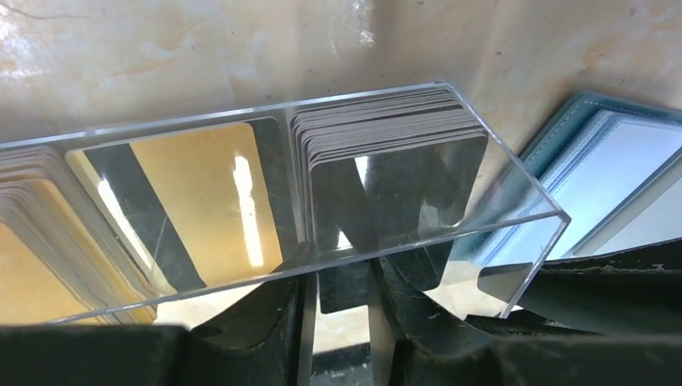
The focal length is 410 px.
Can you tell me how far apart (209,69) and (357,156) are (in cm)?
4.9

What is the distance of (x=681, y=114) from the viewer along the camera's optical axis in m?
0.180

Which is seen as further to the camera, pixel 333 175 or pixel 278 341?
pixel 333 175

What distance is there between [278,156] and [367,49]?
42mm

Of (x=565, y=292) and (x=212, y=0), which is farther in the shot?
(x=565, y=292)

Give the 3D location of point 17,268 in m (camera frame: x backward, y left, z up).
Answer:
(-0.101, 0.082, -0.019)

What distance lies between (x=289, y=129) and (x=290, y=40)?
24mm

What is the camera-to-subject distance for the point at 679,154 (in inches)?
7.39

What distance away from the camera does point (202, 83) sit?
11.7cm

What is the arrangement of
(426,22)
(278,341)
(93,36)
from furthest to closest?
(426,22), (93,36), (278,341)

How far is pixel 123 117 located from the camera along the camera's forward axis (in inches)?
4.65

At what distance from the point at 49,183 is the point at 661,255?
0.544 feet

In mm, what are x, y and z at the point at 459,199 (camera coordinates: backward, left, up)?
(-107, -31, -2)

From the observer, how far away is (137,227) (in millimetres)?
108

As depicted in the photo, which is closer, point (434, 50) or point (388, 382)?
point (388, 382)

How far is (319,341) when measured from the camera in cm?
26.1

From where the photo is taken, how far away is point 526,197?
0.356 ft

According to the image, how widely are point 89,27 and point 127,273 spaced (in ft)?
0.206

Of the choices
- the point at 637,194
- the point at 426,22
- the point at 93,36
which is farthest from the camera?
the point at 637,194

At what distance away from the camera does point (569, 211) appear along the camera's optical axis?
198 millimetres

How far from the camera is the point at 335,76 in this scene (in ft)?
0.415

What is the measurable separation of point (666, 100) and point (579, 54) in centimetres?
6.5

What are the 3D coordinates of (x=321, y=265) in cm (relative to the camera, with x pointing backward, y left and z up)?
(-10.6, 0.5, -1.9)
